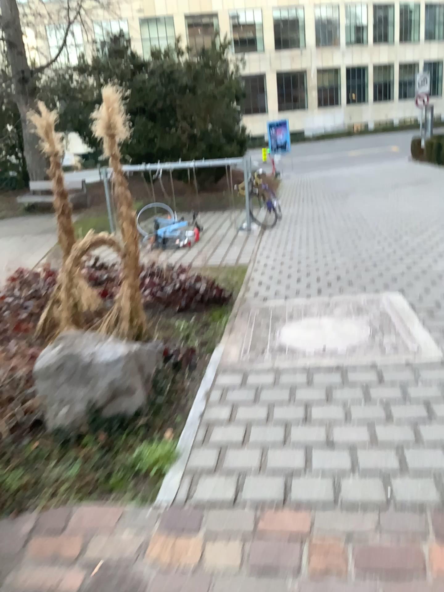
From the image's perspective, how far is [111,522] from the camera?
1979 millimetres

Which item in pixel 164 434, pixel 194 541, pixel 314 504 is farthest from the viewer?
pixel 164 434

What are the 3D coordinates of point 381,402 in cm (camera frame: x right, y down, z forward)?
(84, 59, 260)

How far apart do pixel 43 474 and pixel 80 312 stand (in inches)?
72.0

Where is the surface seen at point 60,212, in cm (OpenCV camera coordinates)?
(-123, -59, 378)

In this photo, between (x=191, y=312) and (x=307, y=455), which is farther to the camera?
(x=191, y=312)

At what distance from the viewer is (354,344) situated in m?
3.35

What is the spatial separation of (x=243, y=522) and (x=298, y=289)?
305 centimetres

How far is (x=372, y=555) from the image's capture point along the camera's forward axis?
1708 mm

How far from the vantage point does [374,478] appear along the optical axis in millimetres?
2010

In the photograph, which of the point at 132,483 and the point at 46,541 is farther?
the point at 132,483

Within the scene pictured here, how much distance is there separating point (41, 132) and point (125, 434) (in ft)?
8.08

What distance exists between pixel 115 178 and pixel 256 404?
1.76 m

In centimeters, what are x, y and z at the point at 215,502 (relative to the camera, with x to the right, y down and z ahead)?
(-2, 89, 207)

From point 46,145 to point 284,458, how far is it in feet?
9.52

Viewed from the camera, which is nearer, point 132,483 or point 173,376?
point 132,483

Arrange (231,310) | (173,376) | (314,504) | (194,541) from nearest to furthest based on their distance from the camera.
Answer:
(194,541) → (314,504) → (173,376) → (231,310)

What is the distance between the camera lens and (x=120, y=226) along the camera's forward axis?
3.39 meters

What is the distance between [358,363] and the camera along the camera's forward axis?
308cm

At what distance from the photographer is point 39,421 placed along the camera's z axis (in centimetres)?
268

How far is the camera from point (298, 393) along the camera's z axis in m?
2.80

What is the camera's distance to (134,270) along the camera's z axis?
351 cm

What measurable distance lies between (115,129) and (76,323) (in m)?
1.52
